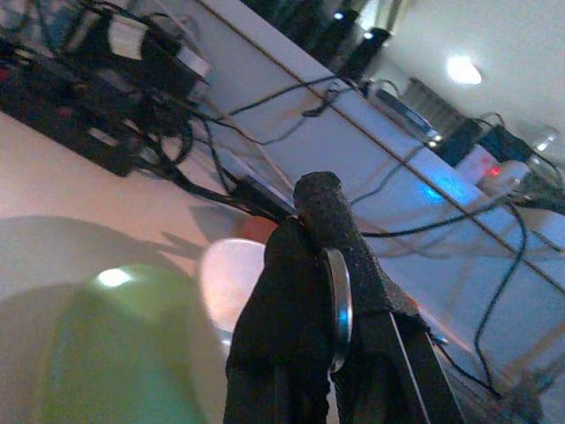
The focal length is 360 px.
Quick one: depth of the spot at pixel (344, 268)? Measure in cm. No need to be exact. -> I'd say 7 centimetres.
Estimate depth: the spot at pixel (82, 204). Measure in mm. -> 282 millimetres, roughly.
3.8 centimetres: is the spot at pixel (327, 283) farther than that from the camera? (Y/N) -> Y
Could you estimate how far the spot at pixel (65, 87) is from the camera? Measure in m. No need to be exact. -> Its depth is about 0.33 metres.
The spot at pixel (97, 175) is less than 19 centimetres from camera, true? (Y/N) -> N
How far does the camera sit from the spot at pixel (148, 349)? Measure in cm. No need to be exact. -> Roughly 19 centimetres.
